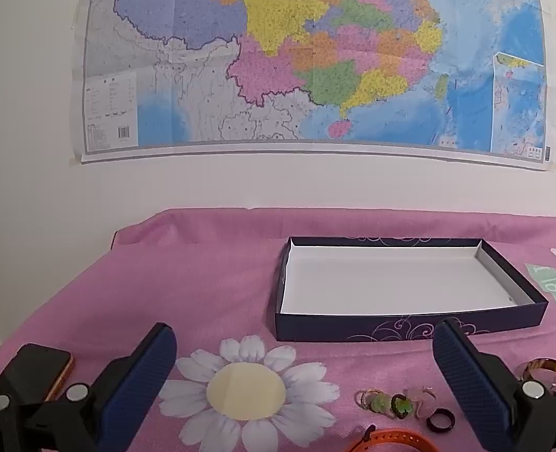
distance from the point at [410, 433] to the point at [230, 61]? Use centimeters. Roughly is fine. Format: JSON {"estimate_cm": 54}
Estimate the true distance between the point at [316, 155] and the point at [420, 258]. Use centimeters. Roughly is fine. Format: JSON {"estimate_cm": 23}
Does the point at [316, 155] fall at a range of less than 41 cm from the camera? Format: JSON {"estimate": false}
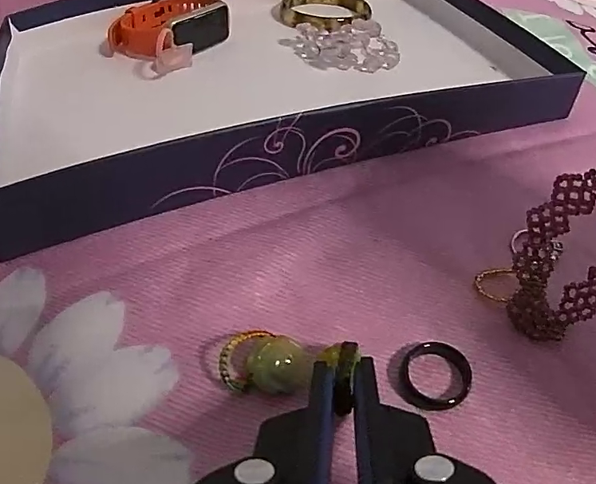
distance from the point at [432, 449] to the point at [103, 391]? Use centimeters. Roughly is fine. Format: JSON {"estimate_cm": 9}
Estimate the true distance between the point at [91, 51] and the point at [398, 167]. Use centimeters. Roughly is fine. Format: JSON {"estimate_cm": 20}
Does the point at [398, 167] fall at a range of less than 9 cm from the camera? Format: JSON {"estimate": false}
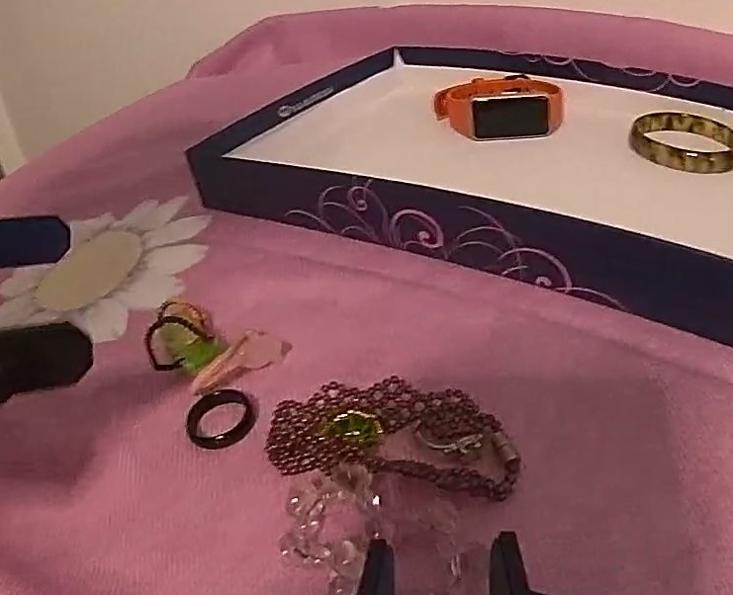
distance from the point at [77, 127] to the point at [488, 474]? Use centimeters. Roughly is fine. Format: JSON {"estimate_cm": 108}
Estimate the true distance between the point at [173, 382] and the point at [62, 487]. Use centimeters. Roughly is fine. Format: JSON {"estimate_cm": 5}
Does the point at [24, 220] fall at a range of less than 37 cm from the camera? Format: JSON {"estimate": true}
